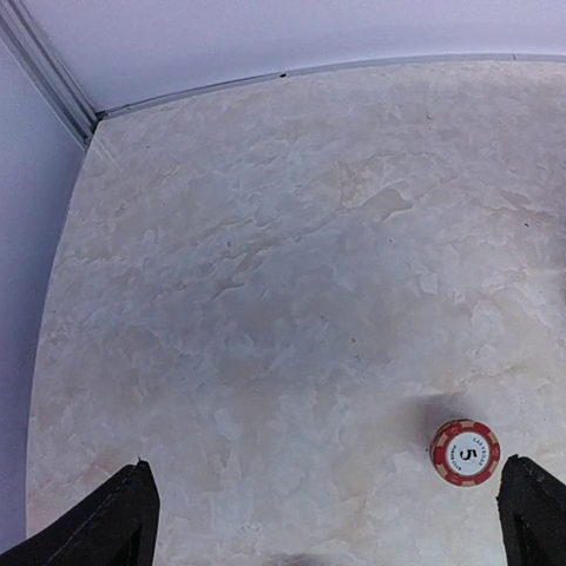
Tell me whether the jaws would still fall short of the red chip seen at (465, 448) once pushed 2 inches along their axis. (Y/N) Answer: Y
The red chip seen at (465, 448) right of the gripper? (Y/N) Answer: Y
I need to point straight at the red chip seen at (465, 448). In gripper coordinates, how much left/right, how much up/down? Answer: 3.3 inches to the right; 3.8 inches down
